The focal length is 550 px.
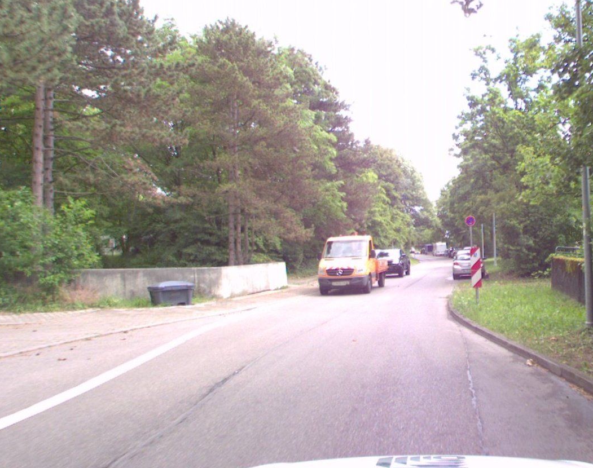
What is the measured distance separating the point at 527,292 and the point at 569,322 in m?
4.42

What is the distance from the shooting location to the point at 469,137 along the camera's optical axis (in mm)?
21869

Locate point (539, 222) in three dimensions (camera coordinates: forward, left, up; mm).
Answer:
(21313, -10190, 492)

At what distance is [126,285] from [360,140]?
81.6 feet

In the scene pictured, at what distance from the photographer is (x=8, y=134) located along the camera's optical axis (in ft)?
101

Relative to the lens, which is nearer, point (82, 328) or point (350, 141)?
point (82, 328)

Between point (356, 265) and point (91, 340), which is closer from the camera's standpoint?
point (91, 340)

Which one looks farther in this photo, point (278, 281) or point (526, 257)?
point (278, 281)

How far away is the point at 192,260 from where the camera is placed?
29811 mm

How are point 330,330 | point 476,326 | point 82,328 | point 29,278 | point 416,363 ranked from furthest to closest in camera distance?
1. point 29,278
2. point 82,328
3. point 330,330
4. point 476,326
5. point 416,363

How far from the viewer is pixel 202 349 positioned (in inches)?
379

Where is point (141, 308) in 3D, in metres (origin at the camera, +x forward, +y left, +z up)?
(16.52, 4.09, -2.06)

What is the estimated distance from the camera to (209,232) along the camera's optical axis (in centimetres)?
3011

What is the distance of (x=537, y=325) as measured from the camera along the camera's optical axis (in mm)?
9100

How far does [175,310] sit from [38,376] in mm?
8066

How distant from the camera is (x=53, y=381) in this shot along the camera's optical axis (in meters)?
7.68

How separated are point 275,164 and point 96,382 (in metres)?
18.5

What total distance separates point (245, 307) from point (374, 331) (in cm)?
691

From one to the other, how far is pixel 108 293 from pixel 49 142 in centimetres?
1133

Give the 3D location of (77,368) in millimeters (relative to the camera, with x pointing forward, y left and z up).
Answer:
(8561, 2973, -1893)

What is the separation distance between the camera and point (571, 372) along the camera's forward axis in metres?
5.65

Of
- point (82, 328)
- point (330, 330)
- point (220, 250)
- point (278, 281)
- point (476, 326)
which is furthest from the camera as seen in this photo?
point (220, 250)

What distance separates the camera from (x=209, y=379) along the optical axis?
722 cm
